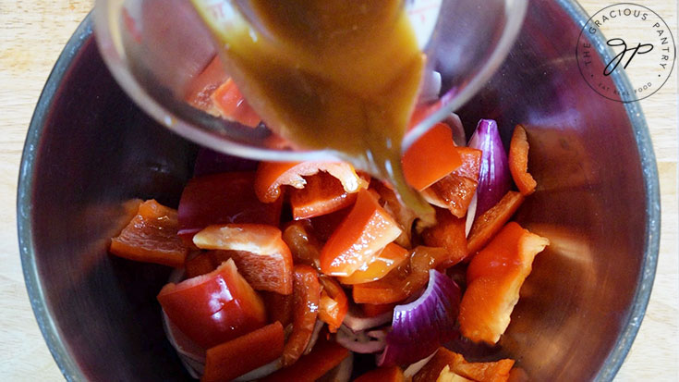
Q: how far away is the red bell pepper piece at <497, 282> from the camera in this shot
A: 0.360 m
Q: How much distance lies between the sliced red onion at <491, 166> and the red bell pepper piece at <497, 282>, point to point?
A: 0.048 m
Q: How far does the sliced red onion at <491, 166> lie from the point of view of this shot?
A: 0.376 m
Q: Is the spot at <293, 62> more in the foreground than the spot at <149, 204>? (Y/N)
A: Y
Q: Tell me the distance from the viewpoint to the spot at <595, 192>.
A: 0.350 m
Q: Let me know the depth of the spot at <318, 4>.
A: 0.320 m
